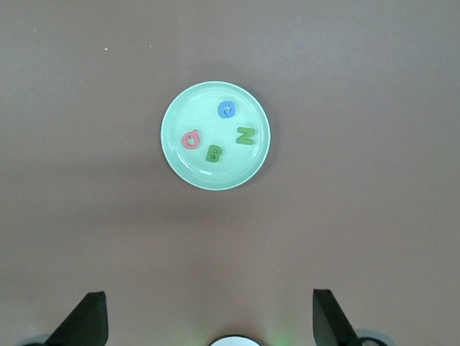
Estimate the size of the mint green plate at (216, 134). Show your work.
Physical size ≈ 19.8 cm
Edge pixels: (177, 97), (254, 174)
Apparent size = √((254 − 177)² + (174 − 97)²) = 109 px
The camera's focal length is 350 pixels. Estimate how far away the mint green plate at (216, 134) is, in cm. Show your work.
Depth = focal length × physical size / apparent size = 350 × 19.8 / 109 = 63.6 cm
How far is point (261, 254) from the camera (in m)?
0.703
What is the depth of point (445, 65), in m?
0.615
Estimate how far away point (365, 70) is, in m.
0.623
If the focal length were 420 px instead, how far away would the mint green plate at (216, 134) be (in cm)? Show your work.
Depth = focal length × physical size / apparent size = 420 × 19.8 / 109 = 76.3 cm
